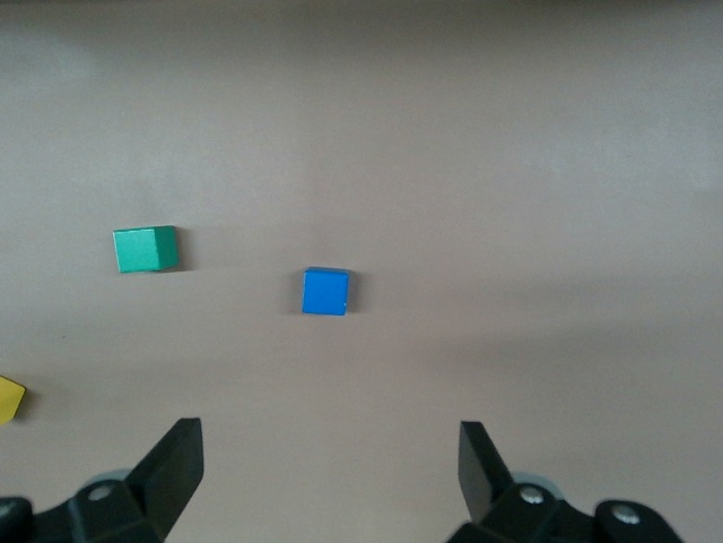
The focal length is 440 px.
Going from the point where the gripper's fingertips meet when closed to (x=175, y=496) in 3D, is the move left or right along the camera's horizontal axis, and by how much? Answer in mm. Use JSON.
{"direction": "left", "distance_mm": 45}

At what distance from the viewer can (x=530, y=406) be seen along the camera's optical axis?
571mm

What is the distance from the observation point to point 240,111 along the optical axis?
526mm

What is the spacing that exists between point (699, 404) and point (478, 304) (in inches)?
12.79

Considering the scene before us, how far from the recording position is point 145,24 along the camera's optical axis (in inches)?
20.23

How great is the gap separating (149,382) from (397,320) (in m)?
0.33

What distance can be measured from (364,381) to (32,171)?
1.611 ft

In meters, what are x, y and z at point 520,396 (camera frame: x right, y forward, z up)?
(0.204, 0.570, -0.161)

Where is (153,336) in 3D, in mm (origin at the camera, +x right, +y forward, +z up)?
(-273, 562, -82)

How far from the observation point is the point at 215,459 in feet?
1.91

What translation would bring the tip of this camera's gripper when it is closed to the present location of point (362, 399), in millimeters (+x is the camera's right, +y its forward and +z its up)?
(8, 408, -106)

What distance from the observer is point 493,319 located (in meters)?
0.56

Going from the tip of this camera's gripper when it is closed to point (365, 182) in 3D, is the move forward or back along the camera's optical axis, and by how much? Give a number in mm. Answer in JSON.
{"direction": "forward", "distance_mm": 373}

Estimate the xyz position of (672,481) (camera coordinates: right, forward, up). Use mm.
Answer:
(415, 583, -280)

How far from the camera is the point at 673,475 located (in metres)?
0.58

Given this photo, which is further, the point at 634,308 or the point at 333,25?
the point at 634,308

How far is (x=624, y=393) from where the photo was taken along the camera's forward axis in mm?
568

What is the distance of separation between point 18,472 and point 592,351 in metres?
0.78

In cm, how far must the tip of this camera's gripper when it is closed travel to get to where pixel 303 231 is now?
40.2

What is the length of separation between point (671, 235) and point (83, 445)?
2.663ft

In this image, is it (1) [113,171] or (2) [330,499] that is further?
(2) [330,499]

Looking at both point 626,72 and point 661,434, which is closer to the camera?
point 626,72

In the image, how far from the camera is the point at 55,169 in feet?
1.76

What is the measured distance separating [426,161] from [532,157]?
0.13 m

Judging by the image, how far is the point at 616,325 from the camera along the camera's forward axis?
0.56 metres
